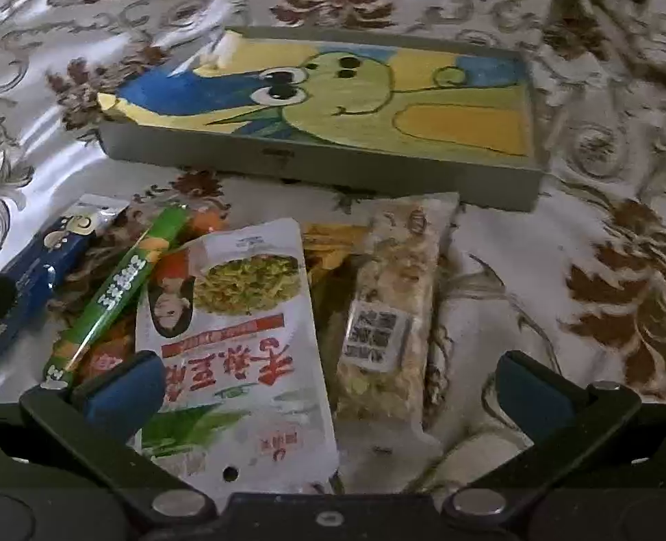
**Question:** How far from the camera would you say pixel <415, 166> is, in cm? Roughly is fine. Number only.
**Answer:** 34

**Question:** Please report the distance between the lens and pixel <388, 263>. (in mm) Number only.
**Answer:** 256

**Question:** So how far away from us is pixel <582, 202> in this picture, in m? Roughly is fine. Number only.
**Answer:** 0.36

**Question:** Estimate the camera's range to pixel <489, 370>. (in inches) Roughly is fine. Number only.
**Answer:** 10

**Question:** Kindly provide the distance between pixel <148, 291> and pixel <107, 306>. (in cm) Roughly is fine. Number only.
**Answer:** 3

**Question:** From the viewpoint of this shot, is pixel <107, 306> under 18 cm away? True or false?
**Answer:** False

